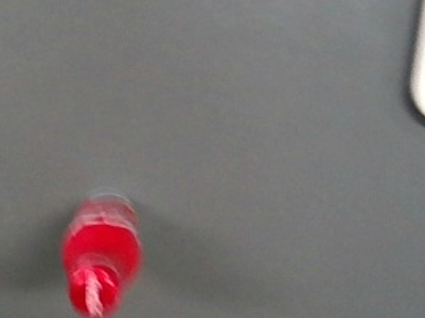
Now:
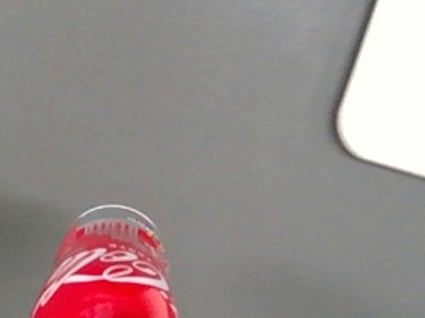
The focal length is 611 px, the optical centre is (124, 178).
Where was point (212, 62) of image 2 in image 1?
[276, 61]
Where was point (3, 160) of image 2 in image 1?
[82, 200]
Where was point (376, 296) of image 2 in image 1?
out of view
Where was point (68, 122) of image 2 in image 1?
[142, 149]
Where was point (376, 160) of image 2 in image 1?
out of view
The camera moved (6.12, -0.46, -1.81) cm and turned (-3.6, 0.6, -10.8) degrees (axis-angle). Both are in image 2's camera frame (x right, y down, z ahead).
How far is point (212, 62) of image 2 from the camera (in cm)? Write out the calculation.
Same point in image 1: (276, 61)
Lens distortion: small
Without the rotation = (276, 61) rotated by (3.6, -0.6, 10.8) degrees = (294, 52)
Shift in x = 294 - 212 = 82 px
Pixels from centre = 294 - 124 = 170 px
Depth = (focal length × move right - pixels from centre × move ahead) / shift = (611 × 6.12 - 170 × (-1.81)) / 82 = (3739.32 - (-307.7)) / 82 = 4047.02 / 82 = 49.4 cm
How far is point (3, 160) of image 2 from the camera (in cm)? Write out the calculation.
Same point in image 1: (82, 200)
Lens distortion: small
Without the rotation = (82, 200) rotated by (3.6, -0.6, 10.8) degrees = (76, 153)
Shift in x = 76 - 3 = 73 px
Pixels from centre = 76 - 124 = -48 px
Depth = (focal length × move right - pixels from centre × move ahead) / shift = (611 × 6.12 - (-48) × (-1.81)) / 73 = (3739.32 - 86.88) / 73 = 3652.44 / 73 = 50.0 cm
